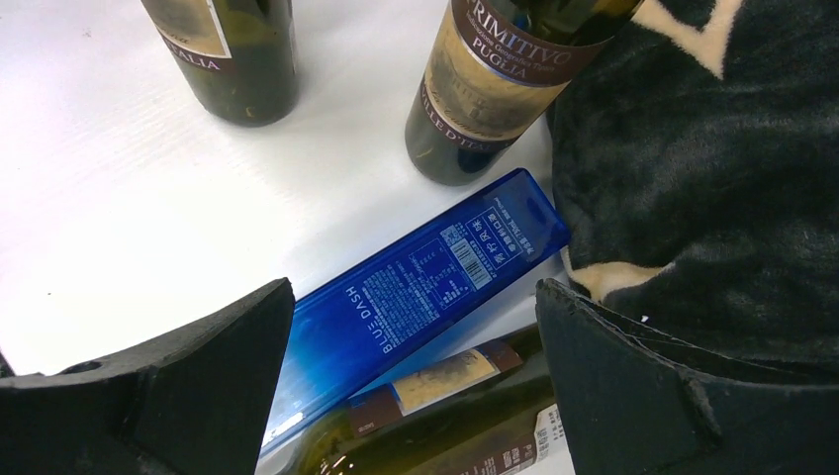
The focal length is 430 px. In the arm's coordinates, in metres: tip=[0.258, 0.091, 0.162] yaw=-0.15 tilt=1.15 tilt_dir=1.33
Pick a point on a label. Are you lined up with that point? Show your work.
Label: pixel (400, 398)
Going straight down, the gripper lands at: (379, 310)
Gap right in the picture ≈ 0.013 m
Gap up in the picture ≈ -0.047 m
Picture right, in the arm's axes = (cos(yaw), sin(yaw)) = (cos(-0.15), sin(-0.15)) = (0.989, -0.149)
Picture up, in the arm's axes = (-sin(yaw), cos(yaw)) = (0.149, 0.989)
Move = gap right × picture right + gap up × picture up = 0.013 × (0.989, -0.149) + (-0.047) × (0.149, 0.989) = (0.006, -0.048) m
Goal = tip + move = (0.258, 0.091) + (0.006, -0.048) = (0.264, 0.043) m
Distance to move = √(0.006² + (-0.048)²) = 0.048 m
Lined up (within 0.02 m)? 0.048 ≥ 0.02, so no
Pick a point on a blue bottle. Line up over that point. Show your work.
Blue bottle: pixel (403, 296)
Going straight down, the gripper lands at: (379, 310)
Gap right in the picture ≈ 0.014 m
Gap up in the picture ≈ 0.008 m
Picture right, in the arm's axes = (cos(yaw), sin(yaw)) = (cos(-0.15), sin(-0.15)) = (0.989, -0.149)
Picture up, in the arm's axes = (-sin(yaw), cos(yaw)) = (0.149, 0.989)
Move = gap right × picture right + gap up × picture up = 0.014 × (0.989, -0.149) + 0.008 × (0.149, 0.989) = (0.015, 0.006) m
Goal = tip + move = (0.258, 0.091) + (0.015, 0.006) = (0.273, 0.097) m
Distance to move = √(0.015² + 0.006²) = 0.016 m
Lined up already (within 0.02 m)? 0.016 < 0.02, so yes
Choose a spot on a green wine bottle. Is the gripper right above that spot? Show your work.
Green wine bottle: pixel (513, 45)
Going straight down, the gripper lands at: (379, 310)
Gap right in the picture ≈ 0.040 m
Gap up in the picture ≈ 0.098 m
Picture right, in the arm's axes = (cos(yaw), sin(yaw)) = (cos(-0.15), sin(-0.15)) = (0.989, -0.149)
Picture up, in the arm's axes = (-sin(yaw), cos(yaw)) = (0.149, 0.989)
Move = gap right × picture right + gap up × picture up = 0.040 × (0.989, -0.149) + 0.098 × (0.149, 0.989) = (0.054, 0.091) m
Goal = tip + move = (0.258, 0.091) + (0.054, 0.091) = (0.312, 0.182) m
Distance to move = √(0.054² + 0.091²) = 0.106 m
Lined up (within 0.02 m)? 0.106 ≥ 0.02, so no
